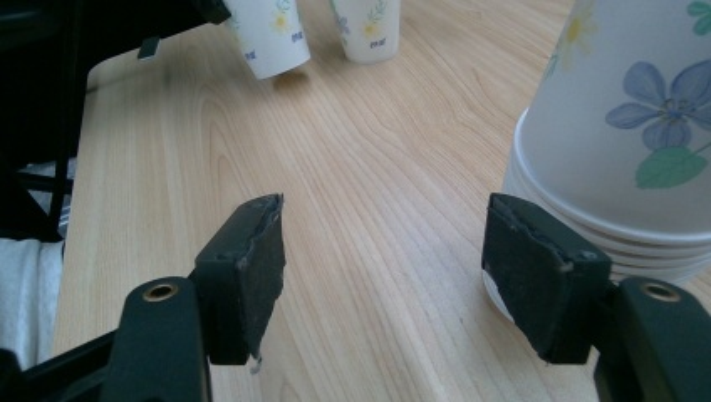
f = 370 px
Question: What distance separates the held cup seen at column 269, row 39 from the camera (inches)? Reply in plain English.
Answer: In this image, the depth of the held cup seen at column 269, row 39 is roughly 11.5 in.

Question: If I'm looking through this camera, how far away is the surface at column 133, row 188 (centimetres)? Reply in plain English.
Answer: The camera is separated from the surface at column 133, row 188 by 28.8 cm.

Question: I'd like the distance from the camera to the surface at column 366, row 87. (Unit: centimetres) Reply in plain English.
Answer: Relative to the camera, the surface at column 366, row 87 sits at a depth of 32.0 cm.

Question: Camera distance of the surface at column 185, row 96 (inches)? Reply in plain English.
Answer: The surface at column 185, row 96 appears at a camera distance of 14.1 in.

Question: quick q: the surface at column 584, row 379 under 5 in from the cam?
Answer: No

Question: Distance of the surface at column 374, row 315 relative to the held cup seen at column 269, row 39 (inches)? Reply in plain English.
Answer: The distance from the held cup seen at column 269, row 39 to the surface at column 374, row 315 is 9.0 in.

